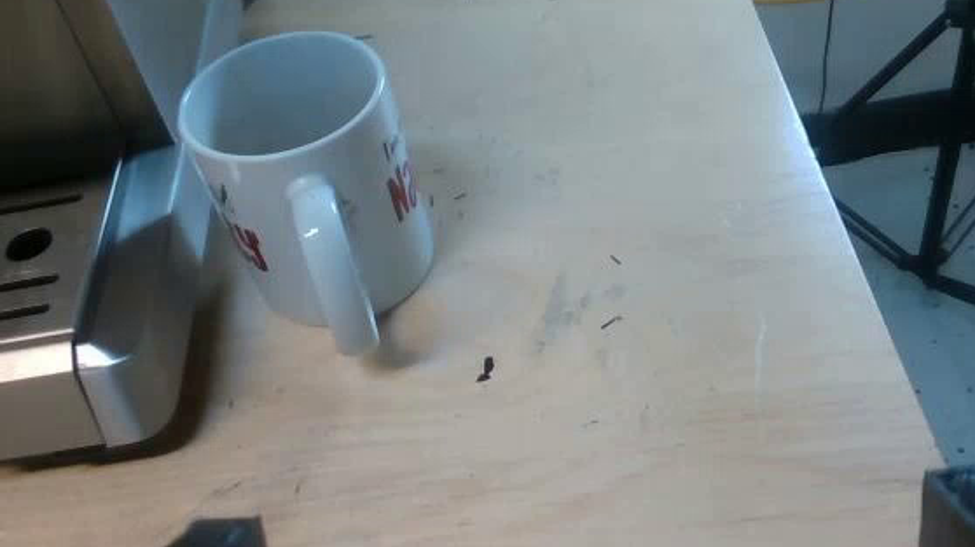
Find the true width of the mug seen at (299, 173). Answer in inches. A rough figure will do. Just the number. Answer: 3
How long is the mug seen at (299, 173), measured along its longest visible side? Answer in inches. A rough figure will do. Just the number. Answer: 5
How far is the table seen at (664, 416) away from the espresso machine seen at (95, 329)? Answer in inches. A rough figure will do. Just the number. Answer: 8
